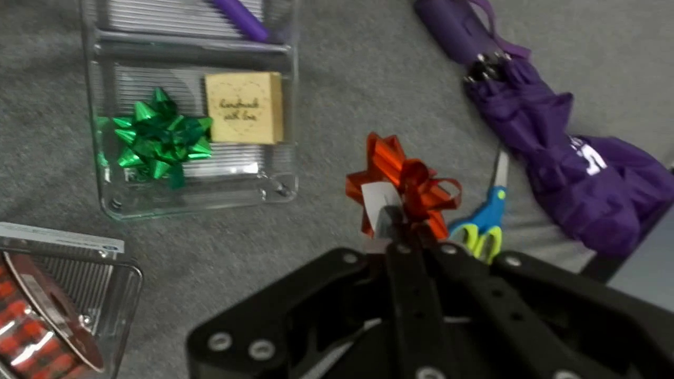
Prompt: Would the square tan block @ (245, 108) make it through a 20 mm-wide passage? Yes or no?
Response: no

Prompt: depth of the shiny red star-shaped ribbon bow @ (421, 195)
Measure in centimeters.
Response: 15.3

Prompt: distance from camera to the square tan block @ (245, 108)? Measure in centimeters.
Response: 27.9

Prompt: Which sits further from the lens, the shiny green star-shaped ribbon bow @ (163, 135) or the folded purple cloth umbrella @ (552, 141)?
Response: folded purple cloth umbrella

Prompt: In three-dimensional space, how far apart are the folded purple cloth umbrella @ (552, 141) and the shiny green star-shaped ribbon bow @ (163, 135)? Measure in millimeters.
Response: 392

